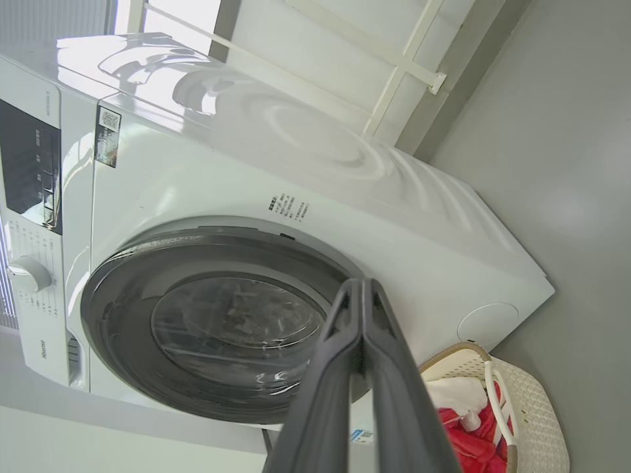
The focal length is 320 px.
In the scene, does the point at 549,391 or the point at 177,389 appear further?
the point at 177,389

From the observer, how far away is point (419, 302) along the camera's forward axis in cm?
48.5

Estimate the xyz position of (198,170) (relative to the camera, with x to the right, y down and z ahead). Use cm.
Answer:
(-13.8, -7.8, 39.7)

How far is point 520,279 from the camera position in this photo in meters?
0.449

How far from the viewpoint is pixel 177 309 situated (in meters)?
0.533

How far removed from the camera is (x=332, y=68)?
1115 millimetres

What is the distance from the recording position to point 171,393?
600mm

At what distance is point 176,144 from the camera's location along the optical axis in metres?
0.381

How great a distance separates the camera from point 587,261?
0.472 m

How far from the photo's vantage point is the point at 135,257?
0.420 meters

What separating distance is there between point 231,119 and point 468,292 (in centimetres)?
41.9

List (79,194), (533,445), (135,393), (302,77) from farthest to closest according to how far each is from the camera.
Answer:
(302,77) → (135,393) → (79,194) → (533,445)

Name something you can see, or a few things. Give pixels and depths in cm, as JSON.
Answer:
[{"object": "dial", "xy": [28, 274], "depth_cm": 47.3}]

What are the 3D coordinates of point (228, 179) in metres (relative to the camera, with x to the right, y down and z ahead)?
(-0.104, -0.069, 0.400)

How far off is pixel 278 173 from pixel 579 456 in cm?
54.4

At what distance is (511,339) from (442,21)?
3.388 ft

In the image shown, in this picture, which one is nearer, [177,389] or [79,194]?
[79,194]

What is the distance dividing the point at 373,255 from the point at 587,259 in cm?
36.1
